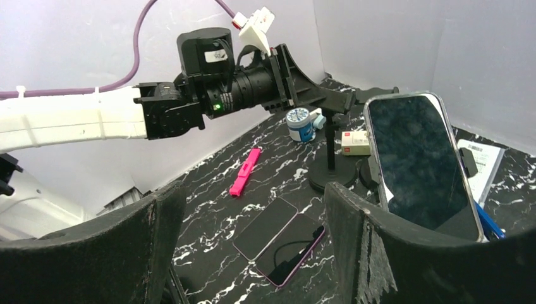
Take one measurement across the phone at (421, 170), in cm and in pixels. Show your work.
Physical size ~ 7.5 cm
Edges: (380, 183), (461, 159)
Apparent size = sqrt((461 - 380)**2 + (183 - 159)**2) = 84 px
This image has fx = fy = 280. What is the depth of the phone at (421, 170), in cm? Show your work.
Distance from the camera = focal length * physical size / apparent size = 280 * 7.5 / 84 = 25.0 cm
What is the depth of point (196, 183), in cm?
75.0
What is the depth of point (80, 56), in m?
0.585
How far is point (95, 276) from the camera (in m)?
0.070
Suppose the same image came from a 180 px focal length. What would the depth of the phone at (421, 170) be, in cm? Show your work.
Distance from the camera = focal length * physical size / apparent size = 180 * 7.5 / 84 = 16.1 cm
